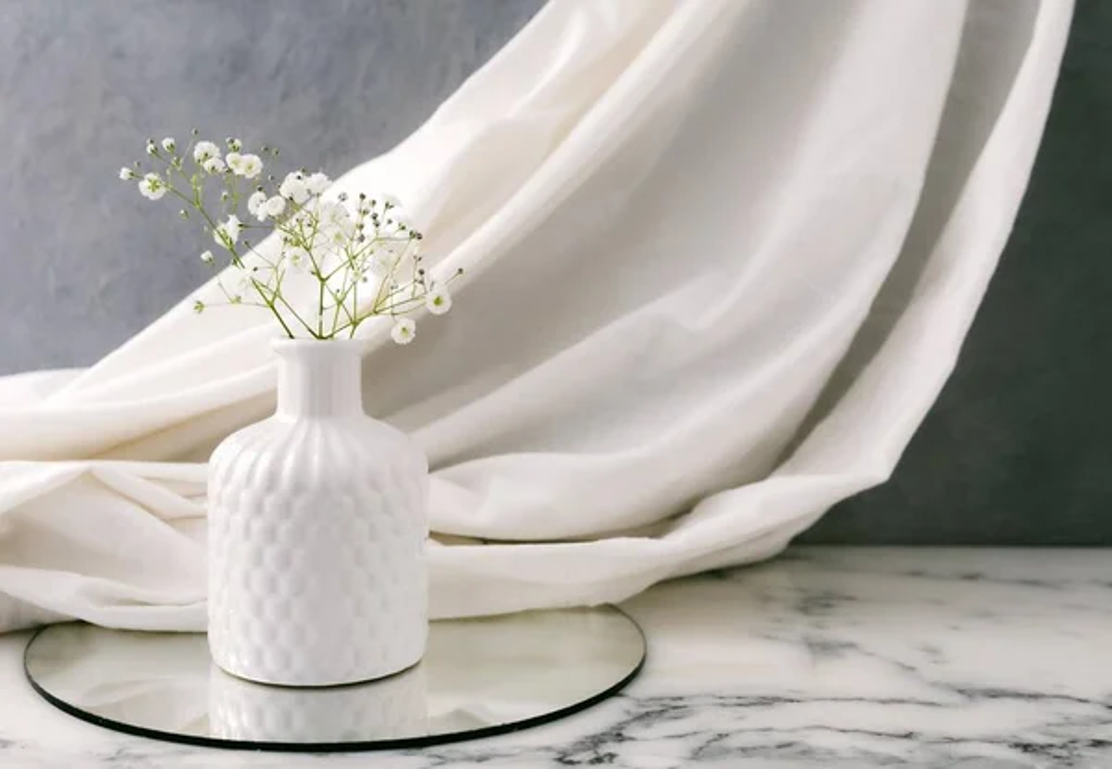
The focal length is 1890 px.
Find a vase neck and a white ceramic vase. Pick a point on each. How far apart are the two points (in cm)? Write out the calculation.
Vase neck: at (319, 378), depth: about 76.9 cm
White ceramic vase: at (319, 532), depth: about 75.6 cm
Gap in the image plane: about 6.2 cm
Depth gap = 76.9 - 75.6 = 1.3 cm
Straight-line distance = sqrt(gap in the image plane^2 + depth gap^2) = sqrt(6.2^2 + 1.3^2) = 6.3 cm
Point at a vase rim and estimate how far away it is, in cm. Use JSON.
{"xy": [317, 345], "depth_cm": 76.6}
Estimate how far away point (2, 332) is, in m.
0.997
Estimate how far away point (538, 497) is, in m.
0.878
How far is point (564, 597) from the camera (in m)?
0.864
